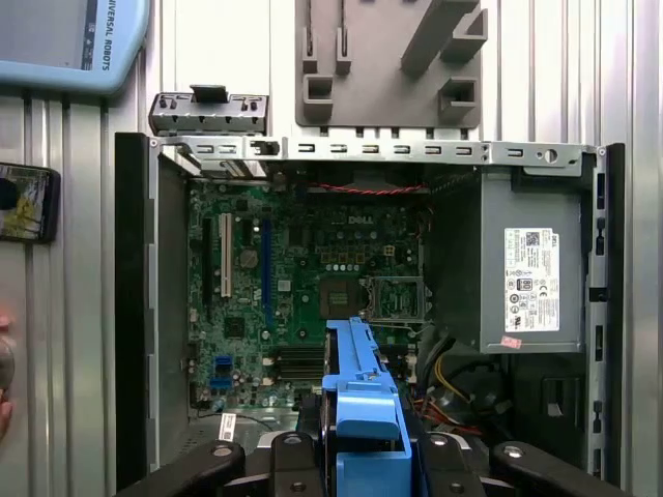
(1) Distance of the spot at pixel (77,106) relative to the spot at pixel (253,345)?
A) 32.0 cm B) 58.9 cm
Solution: A
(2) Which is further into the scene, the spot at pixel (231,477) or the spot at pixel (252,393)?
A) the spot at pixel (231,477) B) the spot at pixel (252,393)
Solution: B
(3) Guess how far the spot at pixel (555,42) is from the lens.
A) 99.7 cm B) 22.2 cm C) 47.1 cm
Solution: C
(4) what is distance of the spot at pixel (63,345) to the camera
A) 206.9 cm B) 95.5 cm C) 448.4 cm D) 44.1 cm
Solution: D
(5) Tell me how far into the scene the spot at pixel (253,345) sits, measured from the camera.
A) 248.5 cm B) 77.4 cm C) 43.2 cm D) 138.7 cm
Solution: C
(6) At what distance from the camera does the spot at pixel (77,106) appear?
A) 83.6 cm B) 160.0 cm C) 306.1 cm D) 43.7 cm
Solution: D
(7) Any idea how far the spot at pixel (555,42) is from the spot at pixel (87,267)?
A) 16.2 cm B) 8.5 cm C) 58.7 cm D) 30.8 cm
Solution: C
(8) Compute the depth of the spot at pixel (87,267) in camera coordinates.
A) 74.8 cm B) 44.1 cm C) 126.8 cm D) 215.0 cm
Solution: B
